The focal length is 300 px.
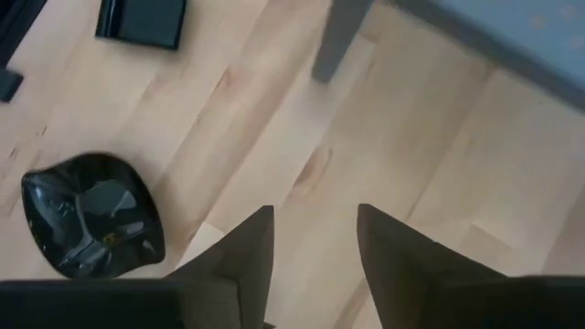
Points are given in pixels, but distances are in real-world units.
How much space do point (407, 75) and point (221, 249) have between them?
0.220 meters

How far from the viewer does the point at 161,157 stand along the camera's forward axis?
0.230 metres

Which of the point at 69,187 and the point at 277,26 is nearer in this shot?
the point at 69,187

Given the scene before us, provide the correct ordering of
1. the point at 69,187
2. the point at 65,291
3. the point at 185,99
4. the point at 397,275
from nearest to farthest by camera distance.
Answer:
the point at 65,291
the point at 397,275
the point at 69,187
the point at 185,99

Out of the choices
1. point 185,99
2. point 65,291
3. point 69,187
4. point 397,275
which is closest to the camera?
point 65,291

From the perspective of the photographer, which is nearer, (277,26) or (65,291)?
(65,291)

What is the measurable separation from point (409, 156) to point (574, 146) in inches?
5.36

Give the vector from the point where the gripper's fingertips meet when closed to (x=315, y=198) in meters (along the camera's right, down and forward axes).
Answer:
(0.009, 0.007, 0.122)

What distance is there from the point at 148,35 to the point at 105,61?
0.042m

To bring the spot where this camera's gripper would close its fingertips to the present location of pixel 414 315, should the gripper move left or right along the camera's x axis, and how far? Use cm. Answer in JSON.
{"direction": "right", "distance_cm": 1.8}

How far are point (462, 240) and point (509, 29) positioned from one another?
181 millimetres

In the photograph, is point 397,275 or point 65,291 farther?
point 397,275

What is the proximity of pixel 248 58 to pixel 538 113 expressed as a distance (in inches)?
9.39

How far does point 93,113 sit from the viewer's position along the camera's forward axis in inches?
9.02

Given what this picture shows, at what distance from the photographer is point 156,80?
23.1 centimetres

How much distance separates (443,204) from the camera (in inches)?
9.20

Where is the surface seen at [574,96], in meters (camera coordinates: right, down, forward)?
(0.100, -0.025, 0.104)

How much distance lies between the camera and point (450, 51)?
0.237 metres

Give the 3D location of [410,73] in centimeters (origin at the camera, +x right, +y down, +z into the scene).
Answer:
(9.6, -7.4, 23.6)

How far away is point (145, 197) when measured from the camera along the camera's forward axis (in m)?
0.206

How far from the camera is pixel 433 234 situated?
0.764 ft

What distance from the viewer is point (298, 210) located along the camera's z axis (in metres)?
0.231

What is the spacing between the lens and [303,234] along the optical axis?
9.07 inches

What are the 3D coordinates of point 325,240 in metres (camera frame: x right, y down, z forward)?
(0.028, 0.058, 0.231)

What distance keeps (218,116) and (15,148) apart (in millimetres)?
155

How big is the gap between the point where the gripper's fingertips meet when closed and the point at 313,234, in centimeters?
12.6

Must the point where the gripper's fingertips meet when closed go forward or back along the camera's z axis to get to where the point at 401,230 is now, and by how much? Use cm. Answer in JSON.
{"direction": "back", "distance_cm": 2.7}
